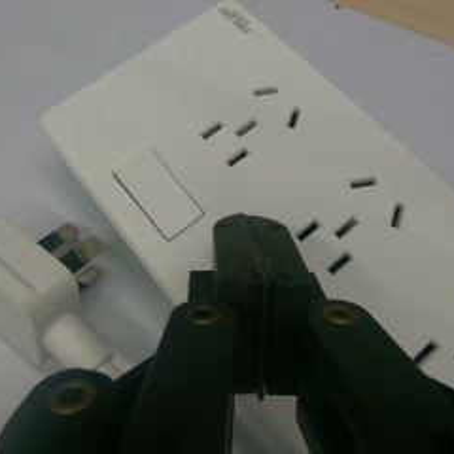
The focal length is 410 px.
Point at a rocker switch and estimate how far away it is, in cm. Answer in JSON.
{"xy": [157, 193], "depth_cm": 12.4}
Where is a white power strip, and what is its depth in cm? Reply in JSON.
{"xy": [337, 161], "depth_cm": 12.5}
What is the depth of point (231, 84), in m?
0.137
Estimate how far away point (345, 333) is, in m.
0.066
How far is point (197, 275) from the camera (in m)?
0.090
